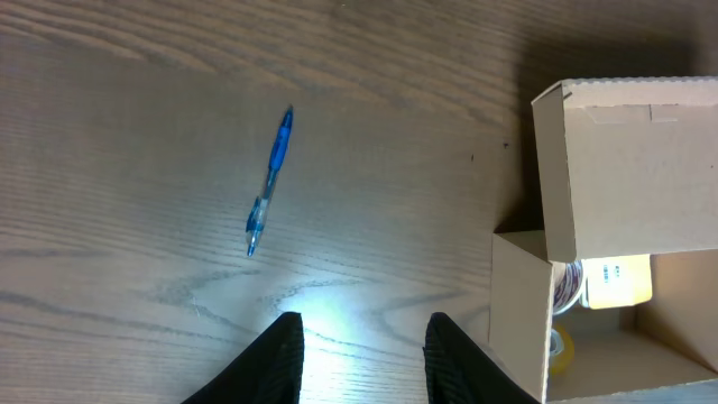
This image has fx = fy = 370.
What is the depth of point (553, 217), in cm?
29.1
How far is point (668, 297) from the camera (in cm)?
38.9
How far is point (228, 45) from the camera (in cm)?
32.3
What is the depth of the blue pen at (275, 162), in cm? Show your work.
True size ≈ 13.5 cm
Edge pixels: (248, 246), (292, 113)
Size in pixels = √((292 - 248)² + (246 - 113)²) = 140 px
Distance = focal length · true size / size in pixels = 370 · 13.5 / 140 = 35.7 cm
